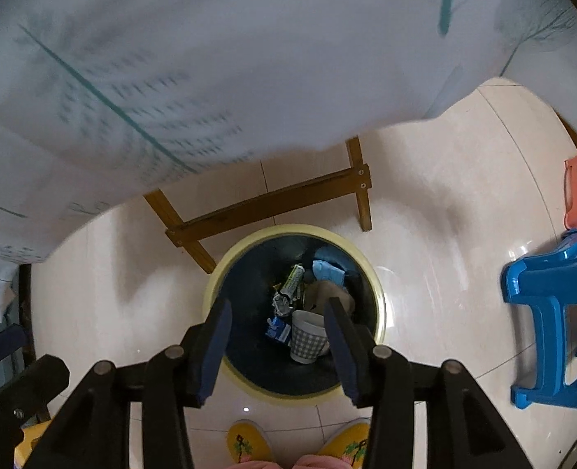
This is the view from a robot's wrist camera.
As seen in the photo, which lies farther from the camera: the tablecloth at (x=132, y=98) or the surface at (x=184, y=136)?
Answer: The surface at (x=184, y=136).
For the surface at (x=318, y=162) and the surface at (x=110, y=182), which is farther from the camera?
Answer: The surface at (x=318, y=162).
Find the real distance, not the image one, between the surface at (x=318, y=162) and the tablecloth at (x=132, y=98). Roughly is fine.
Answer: Approx. 23 inches.
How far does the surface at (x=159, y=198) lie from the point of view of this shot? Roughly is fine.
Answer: Approx. 17 inches.
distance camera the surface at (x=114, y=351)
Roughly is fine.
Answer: Approx. 24 inches.
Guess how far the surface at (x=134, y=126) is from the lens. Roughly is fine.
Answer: Approx. 3 inches.
